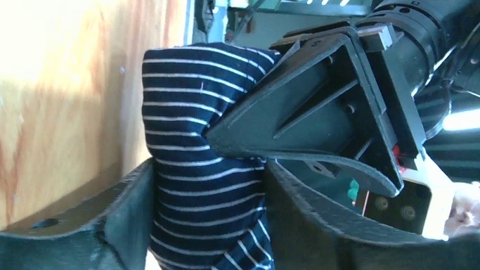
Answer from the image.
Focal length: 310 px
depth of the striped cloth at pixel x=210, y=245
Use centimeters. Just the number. 12.8
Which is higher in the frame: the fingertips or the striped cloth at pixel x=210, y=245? the fingertips
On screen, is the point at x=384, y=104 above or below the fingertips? above
